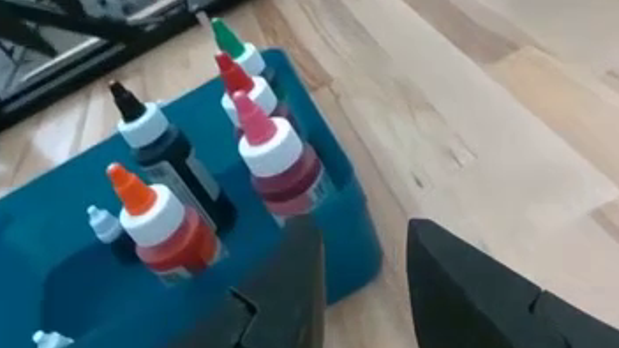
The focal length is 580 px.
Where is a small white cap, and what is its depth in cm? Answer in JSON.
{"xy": [270, 156], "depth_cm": 25.4}
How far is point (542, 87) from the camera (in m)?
0.360
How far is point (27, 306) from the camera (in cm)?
38.9
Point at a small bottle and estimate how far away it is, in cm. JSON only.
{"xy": [157, 140], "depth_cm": 33.9}
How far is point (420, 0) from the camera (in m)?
0.513
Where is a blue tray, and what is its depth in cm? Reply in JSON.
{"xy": [44, 279], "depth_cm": 42.2}
